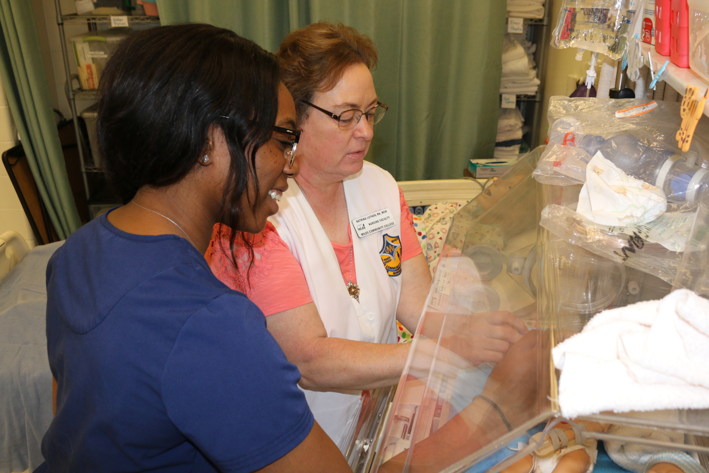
As the crow flies, the name badge near (374, 223) to the eyeglasses with black frame near (354, 115) is 0.21 metres.
Measured from the camera, the closer of the plastic storage bin near (95, 53) and the name badge is the name badge.
A ruler laid along the name badge would read about 0.08 metres.
Along its longest axis, the eyeglasses with black frame near (354, 115) measures 0.15 metres.
